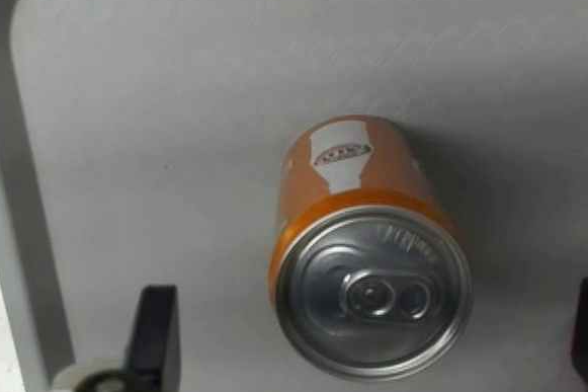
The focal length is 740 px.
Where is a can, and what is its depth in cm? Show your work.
Pixel: (368, 272)
Edge pixels: (269, 284), (447, 217)
Size in pixels = sqrt((447 - 269)^2 + (284 - 217)^2) = 190 px
Physical size: about 5.1 cm
Depth = focal length * physical size / size in pixels = 740 * 5.1 / 190 = 19.9 cm
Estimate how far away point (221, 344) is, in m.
0.330
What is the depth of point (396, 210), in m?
0.195
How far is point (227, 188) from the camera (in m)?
0.303
